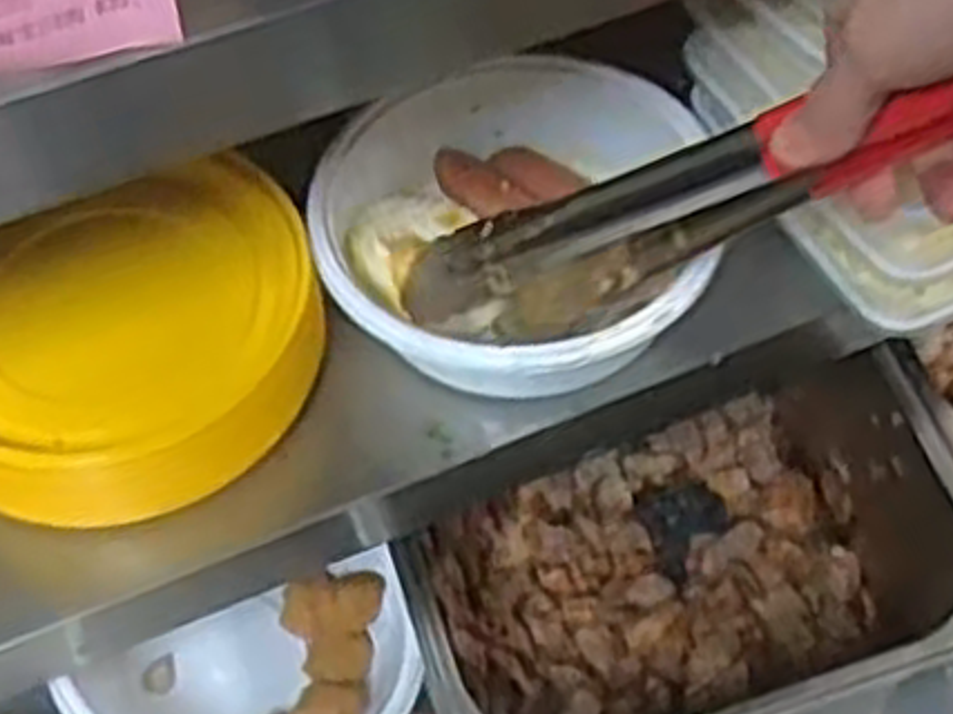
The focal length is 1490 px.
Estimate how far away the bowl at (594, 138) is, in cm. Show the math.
Endpoints: (312, 251), (721, 251)
Real span ≈ 17.4 cm
Apparent span = 721 - 312 = 409 px
Depth = focal length * real span / apparent span = 1490 * 17.4 / 409 = 63.4 cm
